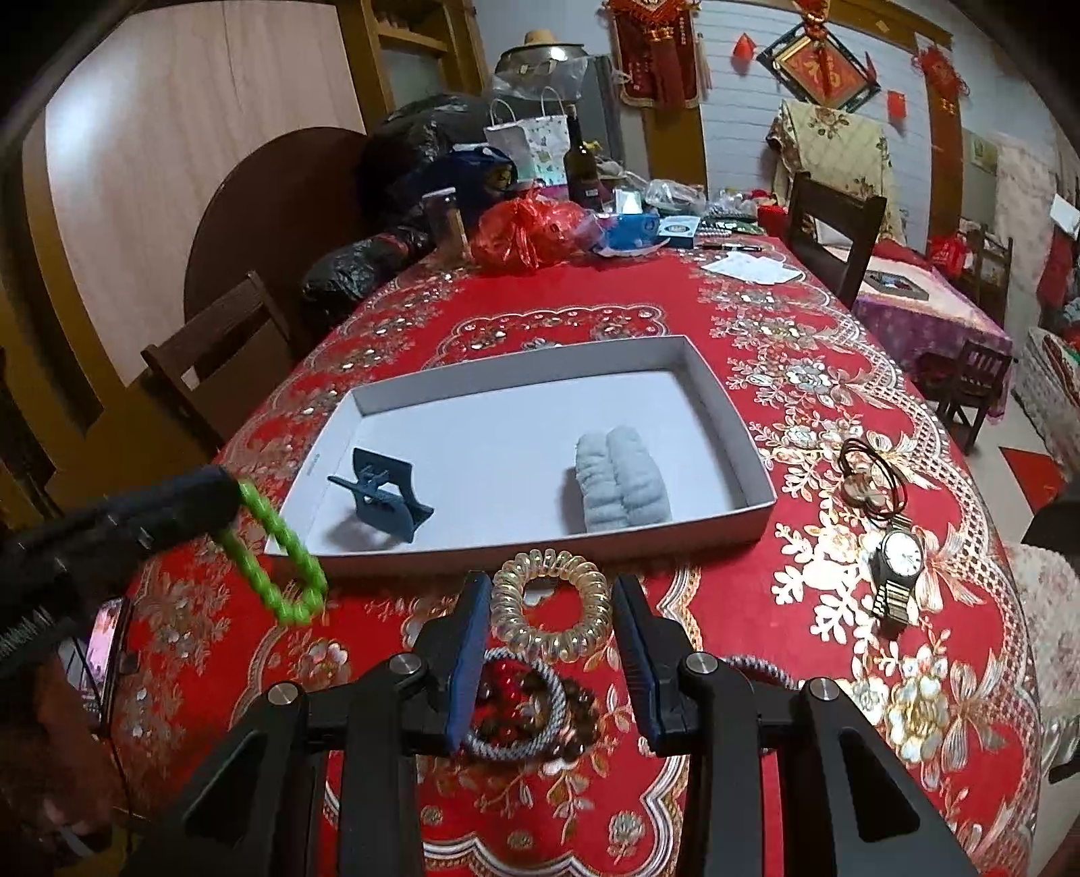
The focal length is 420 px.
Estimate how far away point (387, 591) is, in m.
0.251
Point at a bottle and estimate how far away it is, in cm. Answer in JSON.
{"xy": [582, 178], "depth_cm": 77.8}
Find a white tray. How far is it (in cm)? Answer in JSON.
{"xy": [489, 434], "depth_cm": 34.6}
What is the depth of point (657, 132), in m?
1.827
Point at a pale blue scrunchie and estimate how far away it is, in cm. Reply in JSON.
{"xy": [620, 482], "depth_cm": 23.3}
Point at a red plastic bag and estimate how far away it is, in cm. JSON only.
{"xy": [530, 233], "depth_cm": 64.8}
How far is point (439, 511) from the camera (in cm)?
29.2
